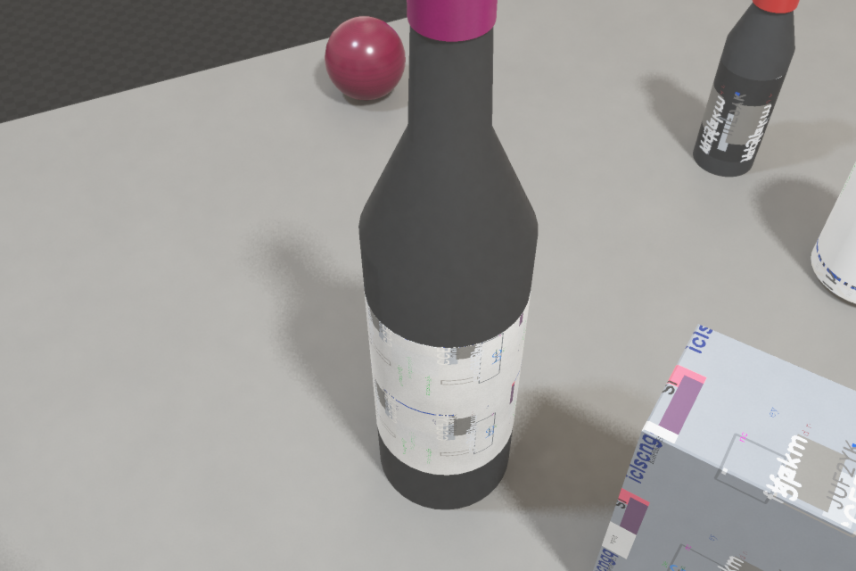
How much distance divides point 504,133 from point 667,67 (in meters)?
0.177

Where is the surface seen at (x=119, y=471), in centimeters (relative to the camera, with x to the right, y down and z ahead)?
(-17.9, 10.8, 48.9)

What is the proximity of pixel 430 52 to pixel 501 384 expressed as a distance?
6.86 inches

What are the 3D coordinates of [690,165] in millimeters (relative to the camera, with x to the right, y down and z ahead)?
(207, -94, 663)

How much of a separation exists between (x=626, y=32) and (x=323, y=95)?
29.2 cm

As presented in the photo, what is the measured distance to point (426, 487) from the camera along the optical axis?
455 millimetres

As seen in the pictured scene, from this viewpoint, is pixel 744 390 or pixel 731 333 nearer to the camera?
pixel 744 390

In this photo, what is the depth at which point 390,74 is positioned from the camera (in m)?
0.685

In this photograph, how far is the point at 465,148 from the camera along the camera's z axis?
1.006 ft

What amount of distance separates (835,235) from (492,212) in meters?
0.331

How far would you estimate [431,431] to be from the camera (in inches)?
16.16

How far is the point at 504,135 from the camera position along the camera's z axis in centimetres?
68.9

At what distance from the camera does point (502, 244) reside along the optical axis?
330mm

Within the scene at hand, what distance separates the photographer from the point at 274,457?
19.45 inches

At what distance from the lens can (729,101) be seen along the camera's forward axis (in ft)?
1.994

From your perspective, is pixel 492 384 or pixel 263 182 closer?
pixel 492 384

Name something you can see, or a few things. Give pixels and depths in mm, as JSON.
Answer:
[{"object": "bottle", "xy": [448, 269], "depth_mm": 328}]

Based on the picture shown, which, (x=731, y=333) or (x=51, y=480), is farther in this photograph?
(x=731, y=333)
